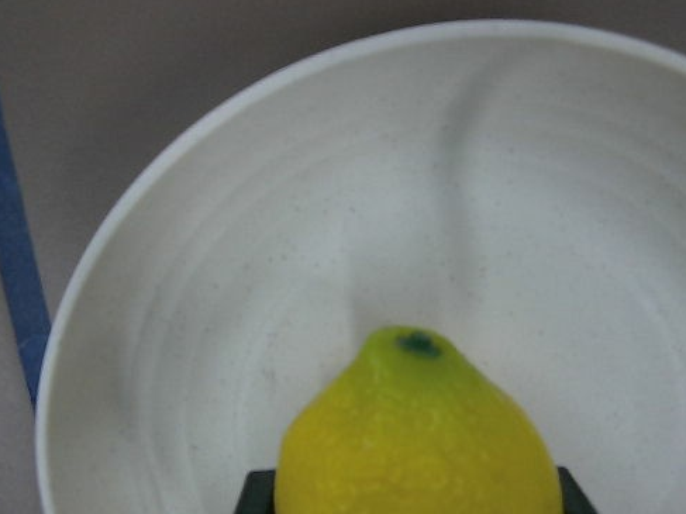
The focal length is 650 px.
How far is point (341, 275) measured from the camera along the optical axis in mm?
160

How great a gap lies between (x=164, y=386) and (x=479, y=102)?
10.3cm

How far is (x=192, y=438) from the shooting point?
17.0 centimetres

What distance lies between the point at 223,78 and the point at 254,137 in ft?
0.082

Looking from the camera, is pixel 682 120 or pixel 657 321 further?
pixel 657 321

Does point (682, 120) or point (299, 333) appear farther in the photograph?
point (299, 333)

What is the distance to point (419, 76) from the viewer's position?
0.135 m

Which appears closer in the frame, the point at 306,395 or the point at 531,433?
the point at 531,433

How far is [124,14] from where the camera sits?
0.152m

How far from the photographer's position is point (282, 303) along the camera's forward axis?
0.532 feet

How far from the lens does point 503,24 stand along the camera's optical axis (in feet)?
0.402

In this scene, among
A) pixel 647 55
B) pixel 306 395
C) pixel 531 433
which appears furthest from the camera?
pixel 306 395

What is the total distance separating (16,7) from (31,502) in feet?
0.427

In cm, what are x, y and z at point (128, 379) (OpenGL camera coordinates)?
(-5.2, -3.0, -16.1)

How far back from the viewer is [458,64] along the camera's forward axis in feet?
0.435

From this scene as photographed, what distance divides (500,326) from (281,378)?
57 mm

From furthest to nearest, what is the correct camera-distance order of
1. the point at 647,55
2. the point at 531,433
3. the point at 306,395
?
the point at 306,395 → the point at 531,433 → the point at 647,55

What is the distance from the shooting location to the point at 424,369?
0.465 ft

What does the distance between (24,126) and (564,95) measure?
0.125 metres

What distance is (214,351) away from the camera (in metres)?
0.165

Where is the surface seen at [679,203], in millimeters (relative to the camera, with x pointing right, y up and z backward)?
(77, 12, -148)

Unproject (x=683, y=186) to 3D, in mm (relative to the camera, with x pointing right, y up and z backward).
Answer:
(77, 16, -146)

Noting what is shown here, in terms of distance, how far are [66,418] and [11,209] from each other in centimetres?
5.4
